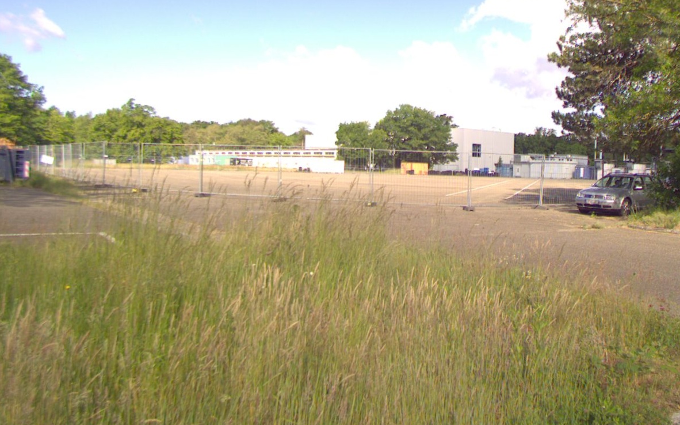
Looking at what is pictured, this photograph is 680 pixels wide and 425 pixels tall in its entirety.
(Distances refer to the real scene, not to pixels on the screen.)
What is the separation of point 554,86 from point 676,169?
9.99 metres

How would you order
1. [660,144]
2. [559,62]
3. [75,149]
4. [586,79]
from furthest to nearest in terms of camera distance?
[75,149], [660,144], [559,62], [586,79]

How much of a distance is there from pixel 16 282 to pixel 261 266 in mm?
1932

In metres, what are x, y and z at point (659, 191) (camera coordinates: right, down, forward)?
(9.72, -0.59, 16.36)

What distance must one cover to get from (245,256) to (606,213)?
1694cm

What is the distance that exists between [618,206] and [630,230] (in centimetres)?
430

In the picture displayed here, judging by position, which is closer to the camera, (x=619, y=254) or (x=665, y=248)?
(x=619, y=254)

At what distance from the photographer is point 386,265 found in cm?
634

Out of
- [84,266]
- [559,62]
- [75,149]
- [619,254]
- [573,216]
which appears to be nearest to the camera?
[84,266]

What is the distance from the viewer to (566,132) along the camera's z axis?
77.9 feet

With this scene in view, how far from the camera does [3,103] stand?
8485 centimetres

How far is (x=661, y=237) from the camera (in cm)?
1238

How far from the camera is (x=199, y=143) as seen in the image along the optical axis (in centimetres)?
2263

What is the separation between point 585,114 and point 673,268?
51.3 ft

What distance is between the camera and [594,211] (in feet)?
63.1

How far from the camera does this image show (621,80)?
21.6 meters

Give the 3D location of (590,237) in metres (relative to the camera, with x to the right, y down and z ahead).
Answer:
(5.58, 0.54, 12.19)

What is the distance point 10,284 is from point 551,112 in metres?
22.6

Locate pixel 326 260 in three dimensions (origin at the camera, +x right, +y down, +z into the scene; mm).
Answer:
(-101, 405, 5167)

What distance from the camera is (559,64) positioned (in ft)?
78.4

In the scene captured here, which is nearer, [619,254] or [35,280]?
[35,280]

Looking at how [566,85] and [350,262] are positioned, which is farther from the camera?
[566,85]

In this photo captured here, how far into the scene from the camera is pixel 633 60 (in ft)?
71.4
